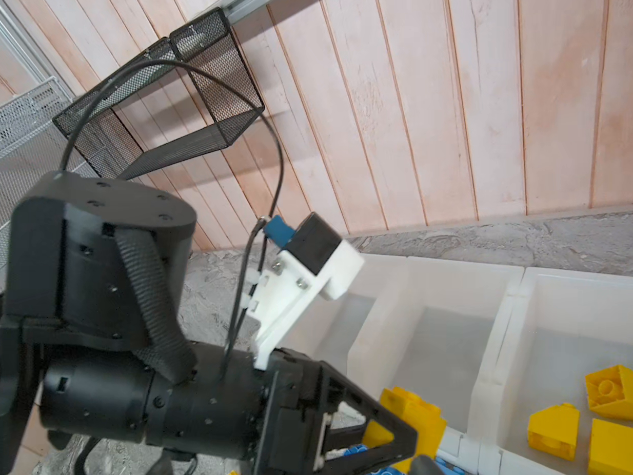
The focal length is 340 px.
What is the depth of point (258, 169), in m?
0.673
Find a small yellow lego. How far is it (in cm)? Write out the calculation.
Pixel: (552, 427)
Endpoints: (550, 453), (555, 405)
Size in pixels = √((555 − 550)² + (453 − 405)²) = 48 px
Real size ≈ 3.8 cm
Depth = focal length × real size / size in pixels = 340 × 3.8 / 48 = 26.9 cm
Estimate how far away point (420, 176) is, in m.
0.544
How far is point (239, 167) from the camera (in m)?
0.691
